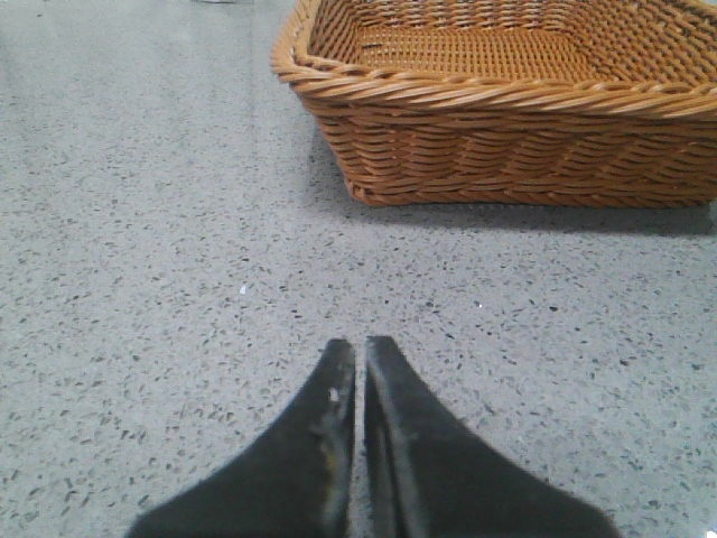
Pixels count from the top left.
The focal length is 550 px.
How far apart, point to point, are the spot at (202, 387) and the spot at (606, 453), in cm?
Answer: 11.8 cm
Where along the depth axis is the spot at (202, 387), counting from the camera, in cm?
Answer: 16.8 cm
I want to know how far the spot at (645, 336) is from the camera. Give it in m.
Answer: 0.193 m
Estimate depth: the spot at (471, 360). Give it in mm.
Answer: 181 mm
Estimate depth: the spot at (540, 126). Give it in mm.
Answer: 205 mm
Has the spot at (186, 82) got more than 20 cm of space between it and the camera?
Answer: yes
